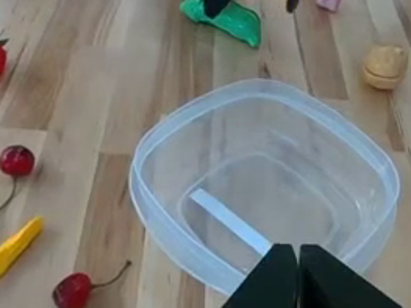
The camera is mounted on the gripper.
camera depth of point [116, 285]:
34.1 cm
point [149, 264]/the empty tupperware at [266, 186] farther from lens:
The empty tupperware at [266, 186]
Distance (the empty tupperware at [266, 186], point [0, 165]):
20.0 cm
